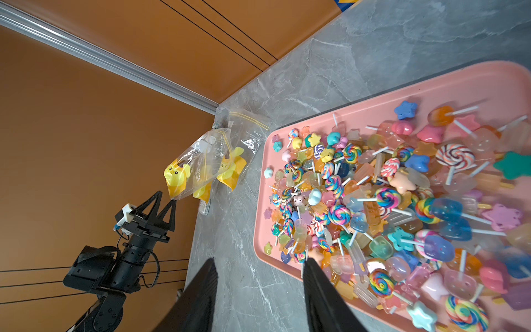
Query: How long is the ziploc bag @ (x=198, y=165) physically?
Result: Around 21.3 cm.
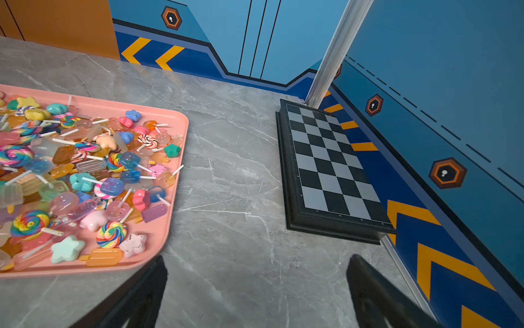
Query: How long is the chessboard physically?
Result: Around 28.6 cm.
